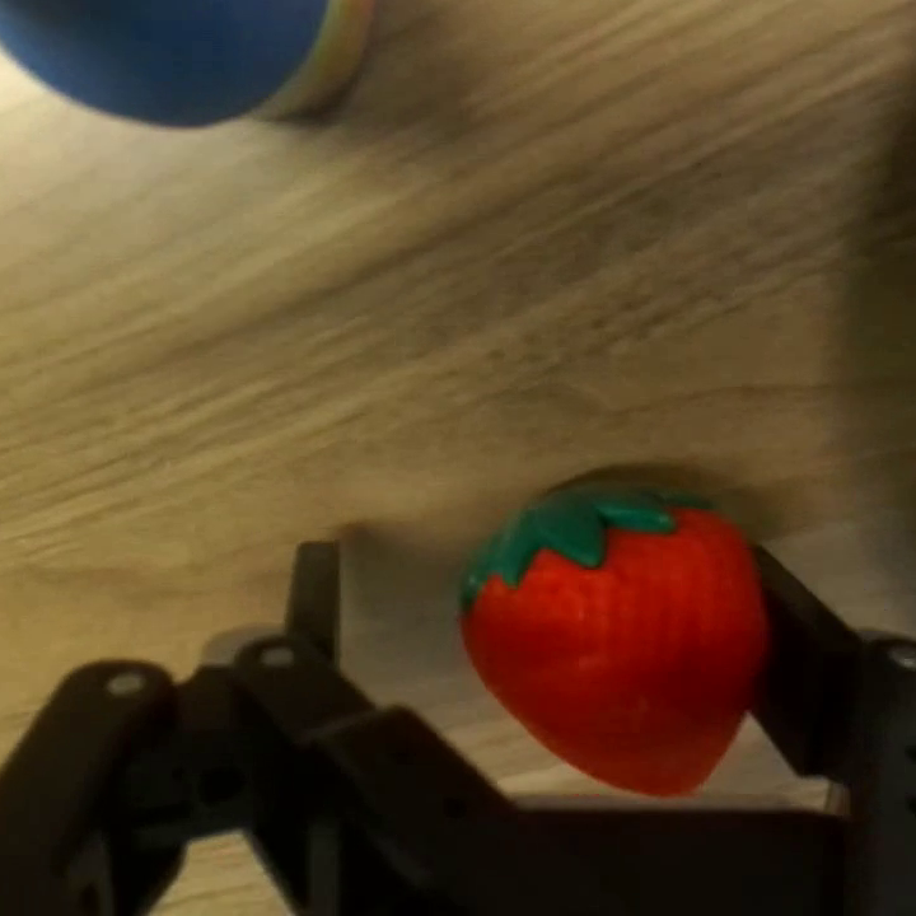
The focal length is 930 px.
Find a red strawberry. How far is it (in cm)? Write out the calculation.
Pixel: (617, 648)
Endpoints: (483, 548), (753, 698)
Size in the image = sqrt((753 - 483)^2 + (698 - 548)^2) = 309 px
Actual size: about 4.4 cm
Distance from the camera = focal length * actual size / size in the image = 930 * 4.4 / 309 = 13.2 cm
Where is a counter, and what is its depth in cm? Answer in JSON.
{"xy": [50, 420], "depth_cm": 17.4}
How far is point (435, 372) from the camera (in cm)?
16.0
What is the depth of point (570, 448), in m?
0.162
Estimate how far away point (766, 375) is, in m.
0.152
